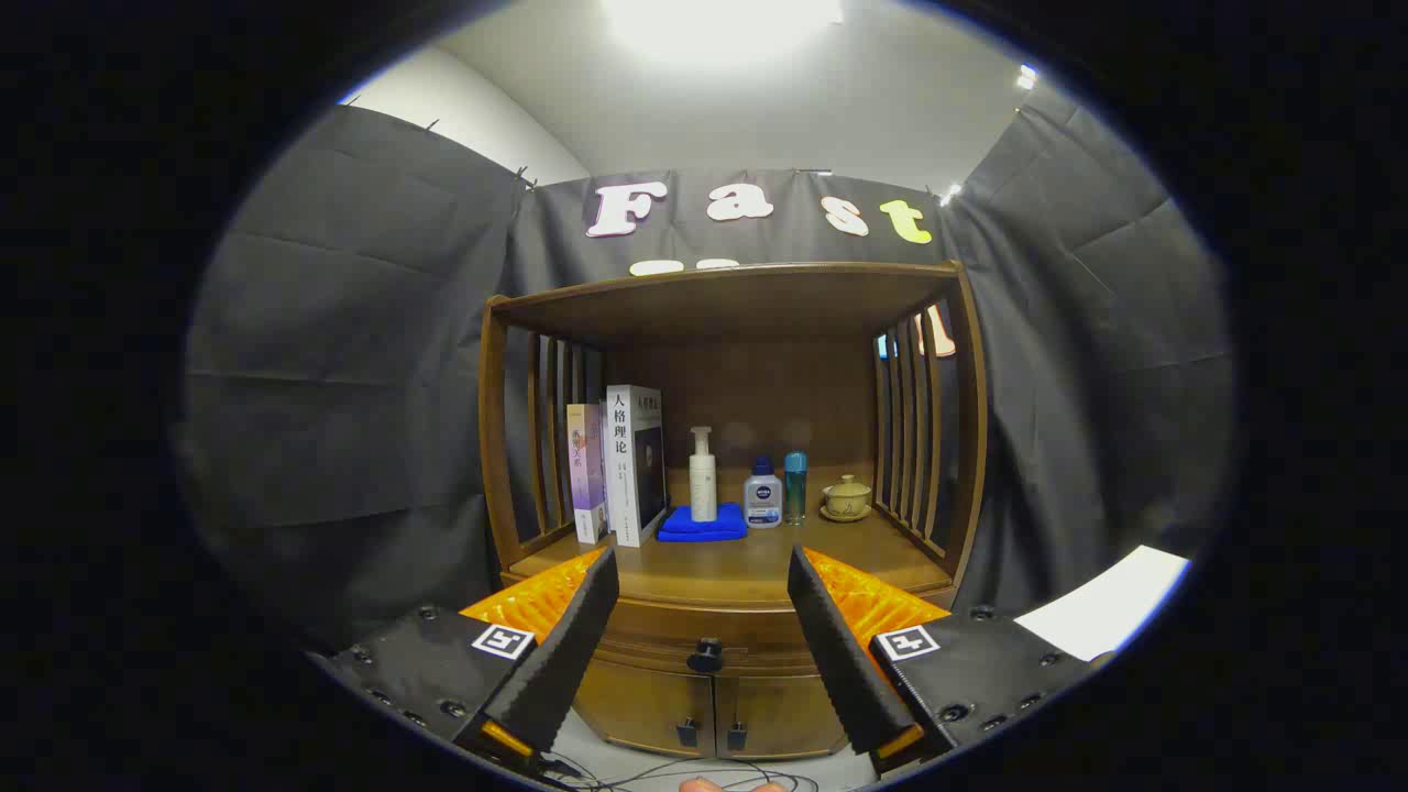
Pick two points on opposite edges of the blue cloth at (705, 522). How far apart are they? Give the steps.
Physical size ≈ 12.2 cm
Opposite edges: (661, 526), (743, 520)
Size in the image = sqrt((743 - 661)^2 + (526 - 520)^2) = 82 px
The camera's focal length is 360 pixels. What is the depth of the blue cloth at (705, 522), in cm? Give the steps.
Depth = focal length * physical size / size in the image = 360 * 12.2 / 82 = 53.6 cm
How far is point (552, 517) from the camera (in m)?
0.493
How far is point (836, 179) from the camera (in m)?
1.176
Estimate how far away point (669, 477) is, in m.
0.664
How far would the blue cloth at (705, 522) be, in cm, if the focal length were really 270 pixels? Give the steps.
Depth = focal length * physical size / size in the image = 270 * 12.2 / 82 = 40.2 cm
